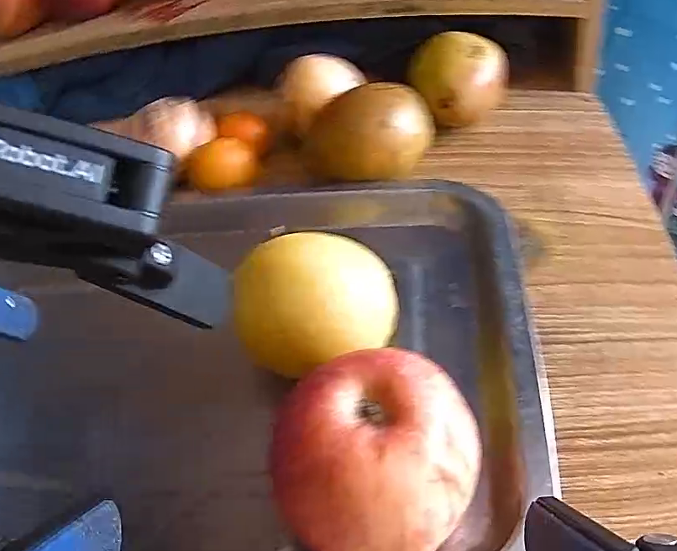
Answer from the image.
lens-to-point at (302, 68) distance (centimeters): 34
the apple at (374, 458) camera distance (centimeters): 16
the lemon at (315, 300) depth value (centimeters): 22
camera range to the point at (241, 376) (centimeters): 25
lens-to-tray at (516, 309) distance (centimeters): 24
